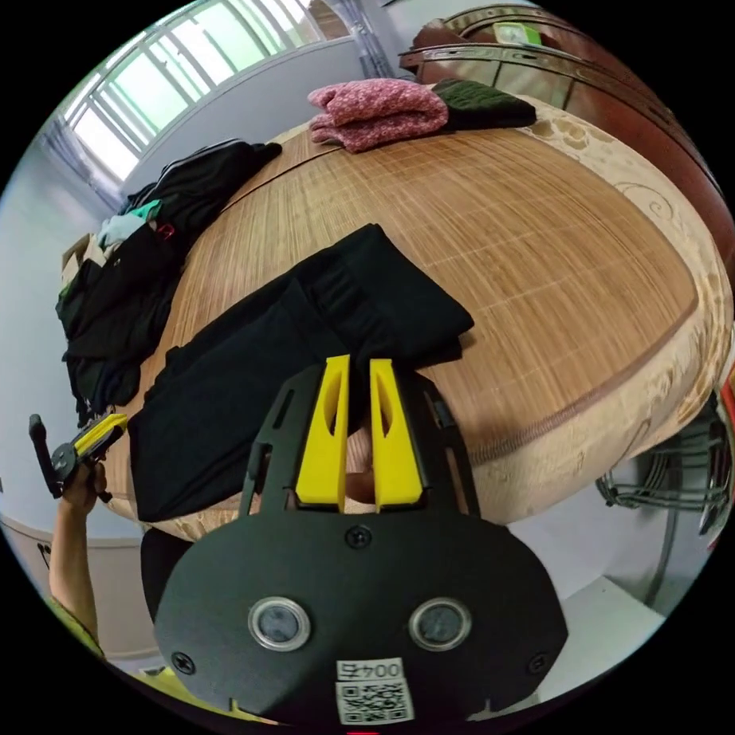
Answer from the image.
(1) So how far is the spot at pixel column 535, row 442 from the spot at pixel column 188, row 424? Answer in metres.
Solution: 0.469 m.
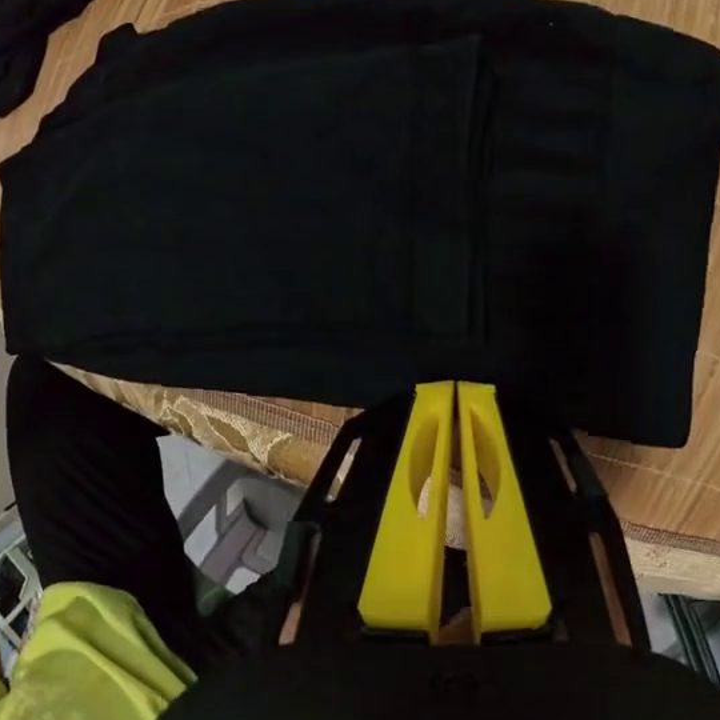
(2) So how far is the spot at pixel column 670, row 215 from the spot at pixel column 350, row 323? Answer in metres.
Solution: 0.194 m.
